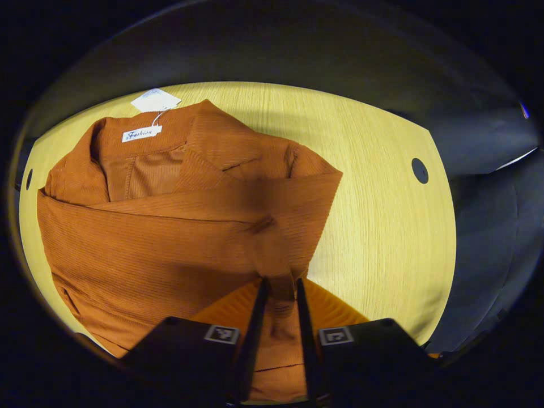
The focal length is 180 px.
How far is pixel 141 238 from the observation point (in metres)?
0.133

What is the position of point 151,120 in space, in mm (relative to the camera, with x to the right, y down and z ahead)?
(-150, -115, 162)

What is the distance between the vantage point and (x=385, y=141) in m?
0.219

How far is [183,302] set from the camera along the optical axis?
0.418 feet

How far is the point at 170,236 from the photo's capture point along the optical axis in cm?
14.0

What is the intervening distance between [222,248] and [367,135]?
24.4 cm

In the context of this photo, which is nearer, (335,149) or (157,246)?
(157,246)

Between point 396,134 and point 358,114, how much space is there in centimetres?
8.2

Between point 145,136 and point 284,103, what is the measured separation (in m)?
0.175

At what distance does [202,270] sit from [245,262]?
40 mm

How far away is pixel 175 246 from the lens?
0.139 m

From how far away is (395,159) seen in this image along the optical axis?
21.5 centimetres

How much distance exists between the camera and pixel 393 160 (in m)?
0.214

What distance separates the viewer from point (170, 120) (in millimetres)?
166

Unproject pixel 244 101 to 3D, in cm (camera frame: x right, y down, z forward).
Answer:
(-3.7, -14.4, 18.9)

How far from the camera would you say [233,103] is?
0.609ft

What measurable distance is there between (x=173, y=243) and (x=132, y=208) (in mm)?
57

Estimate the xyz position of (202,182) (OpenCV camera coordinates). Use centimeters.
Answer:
(-6.3, -2.2, 15.5)

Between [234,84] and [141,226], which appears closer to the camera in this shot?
[141,226]

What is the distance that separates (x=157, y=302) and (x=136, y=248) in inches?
2.47
